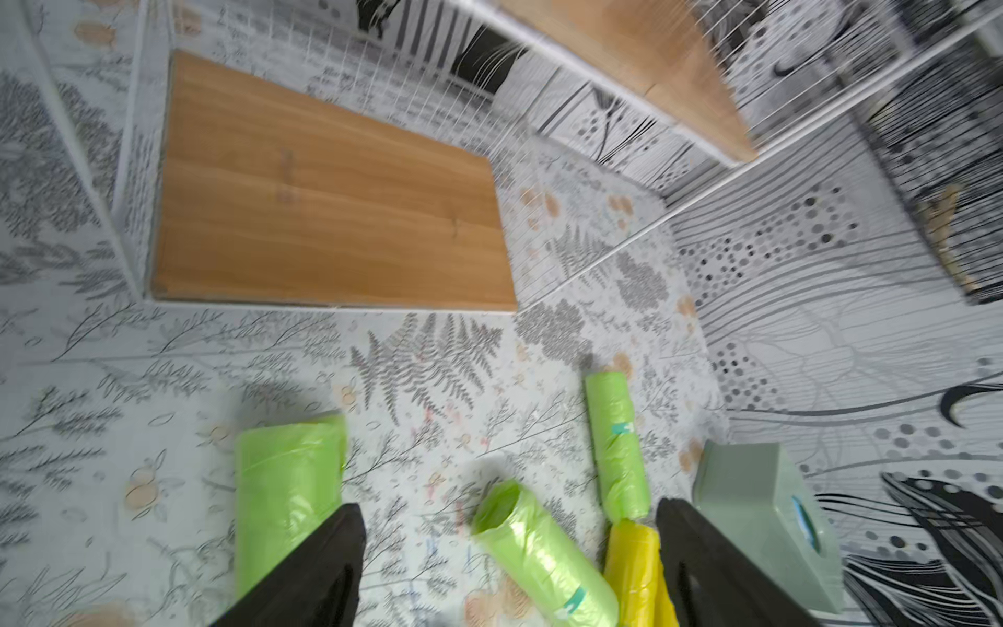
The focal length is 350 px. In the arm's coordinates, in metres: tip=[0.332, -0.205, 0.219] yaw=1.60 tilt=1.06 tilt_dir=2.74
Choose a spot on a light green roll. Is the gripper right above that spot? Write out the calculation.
Light green roll: pixel (290, 460)
Going straight down, the gripper lands at: (333, 504)
Gap right in the image: about -0.037 m
Gap up in the image: about 0.022 m
Image right, in the arm's axes = (cos(yaw), sin(yaw)) = (cos(1.60), sin(1.60)) = (-0.029, 1.000)
Image up, in the arm's axes = (-sin(yaw), cos(yaw)) = (-1.000, -0.029)
Move = gap right * image right + gap up * image up = -0.037 * (-0.029, 1.000) + 0.022 * (-1.000, -0.029) = (-0.021, -0.038) m
New position = tip + move = (0.332, -0.205) + (-0.021, -0.038) = (0.311, -0.243) m
Length of the move = sqrt((-0.021)^2 + (-0.038)^2) = 0.043 m
Lined up (within 0.02 m)? 0.043 >= 0.02, so no
